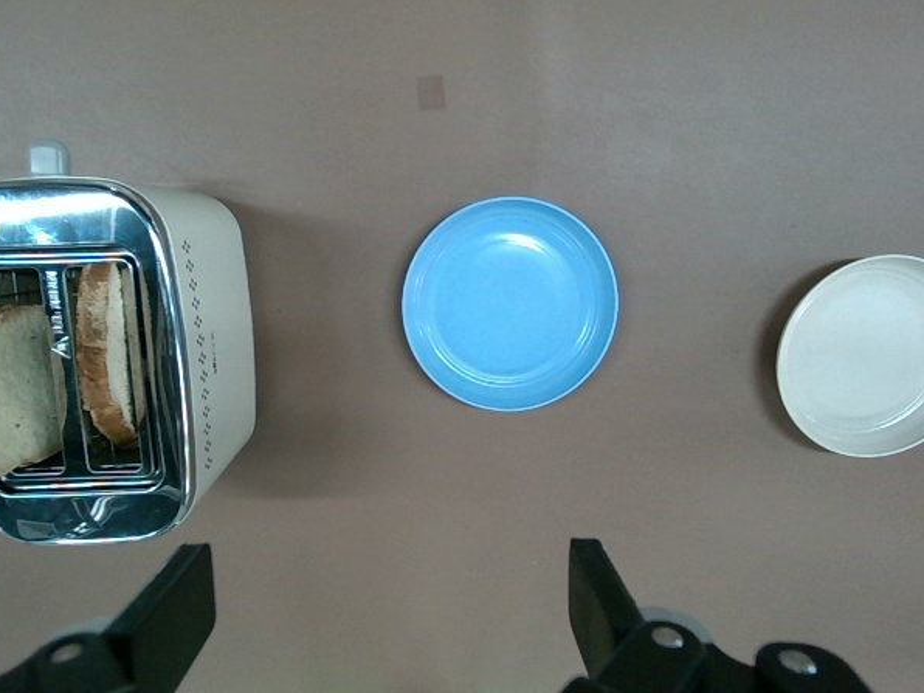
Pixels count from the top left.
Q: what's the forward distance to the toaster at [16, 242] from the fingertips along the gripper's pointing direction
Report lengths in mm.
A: 219 mm from the fingertips.
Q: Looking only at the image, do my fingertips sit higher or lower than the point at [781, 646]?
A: In the image, the fingertips appear higher than the point at [781, 646].
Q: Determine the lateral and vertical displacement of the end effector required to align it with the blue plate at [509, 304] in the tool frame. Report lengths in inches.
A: You'd move 3.2 in to the right and 1.9 in up.
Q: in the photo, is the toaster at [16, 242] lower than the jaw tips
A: No.
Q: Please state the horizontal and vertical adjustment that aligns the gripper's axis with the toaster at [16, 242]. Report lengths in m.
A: The sideways and vertical offset from the gripper's axis to the toaster at [16, 242] is 0.252 m to the left and 0.097 m up.
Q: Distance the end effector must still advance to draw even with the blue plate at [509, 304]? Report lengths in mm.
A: Approx. 408 mm.
